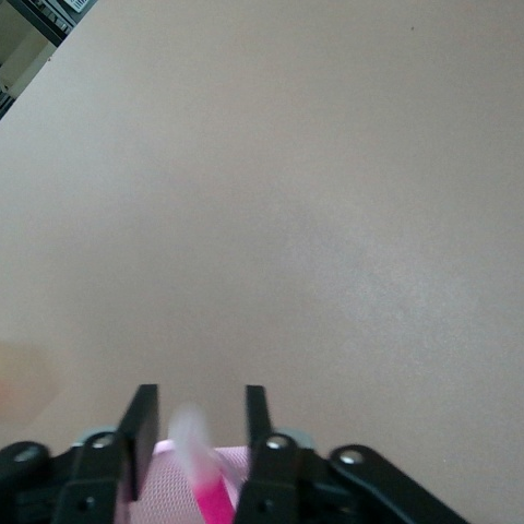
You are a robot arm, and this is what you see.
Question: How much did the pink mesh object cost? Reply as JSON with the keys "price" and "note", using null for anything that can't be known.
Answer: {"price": null, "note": "The photo doesn't show what it cost."}

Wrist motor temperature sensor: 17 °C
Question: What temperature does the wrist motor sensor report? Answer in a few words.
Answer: 17 °C

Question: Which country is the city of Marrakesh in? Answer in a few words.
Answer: Morocco

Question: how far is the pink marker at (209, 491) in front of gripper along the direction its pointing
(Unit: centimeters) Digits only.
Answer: 2.7

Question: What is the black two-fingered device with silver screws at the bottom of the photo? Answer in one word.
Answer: Gripper

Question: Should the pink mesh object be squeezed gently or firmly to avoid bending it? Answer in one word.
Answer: Gently

